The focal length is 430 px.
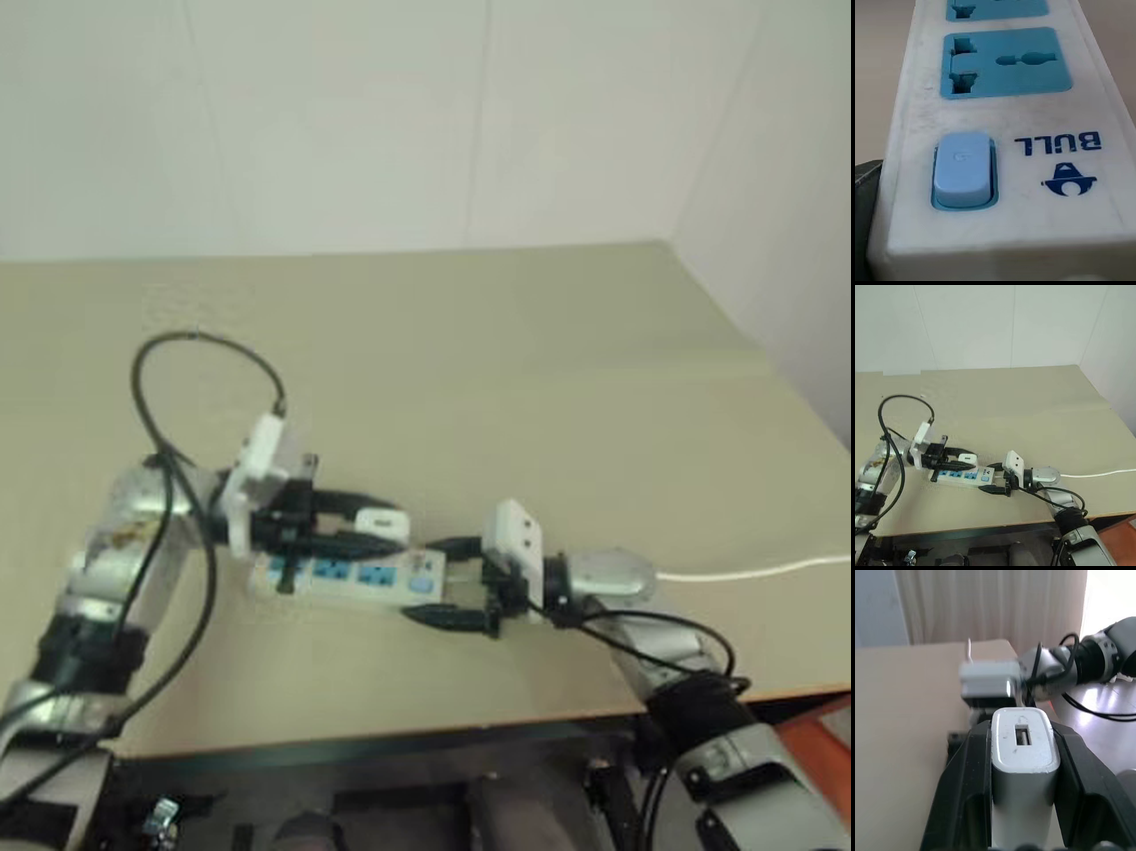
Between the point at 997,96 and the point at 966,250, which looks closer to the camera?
the point at 966,250

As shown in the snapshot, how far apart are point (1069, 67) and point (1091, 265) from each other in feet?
0.165

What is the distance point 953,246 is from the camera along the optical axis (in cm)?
7.0

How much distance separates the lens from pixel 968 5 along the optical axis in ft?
0.430

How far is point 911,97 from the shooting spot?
100 mm

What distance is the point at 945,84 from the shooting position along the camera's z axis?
0.335ft

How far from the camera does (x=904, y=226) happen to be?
0.072m

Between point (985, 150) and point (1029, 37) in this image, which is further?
point (1029, 37)

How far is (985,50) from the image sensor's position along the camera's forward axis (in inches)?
4.37

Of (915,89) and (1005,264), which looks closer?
(1005,264)

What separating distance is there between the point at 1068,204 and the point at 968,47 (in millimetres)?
61

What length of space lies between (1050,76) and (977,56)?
0.020 m

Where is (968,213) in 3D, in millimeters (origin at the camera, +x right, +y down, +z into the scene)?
(-5, 13, 74)

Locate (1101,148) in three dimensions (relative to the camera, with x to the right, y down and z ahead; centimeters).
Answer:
(2.0, 0.2, 8.3)

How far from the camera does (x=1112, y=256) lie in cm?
7.1

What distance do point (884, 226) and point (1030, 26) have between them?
0.238 feet

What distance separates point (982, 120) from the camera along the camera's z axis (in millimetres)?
90

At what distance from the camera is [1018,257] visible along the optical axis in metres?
0.071

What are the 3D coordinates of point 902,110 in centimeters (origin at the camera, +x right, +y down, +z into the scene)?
(-2.1, -0.7, 9.7)

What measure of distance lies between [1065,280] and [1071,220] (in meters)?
0.011
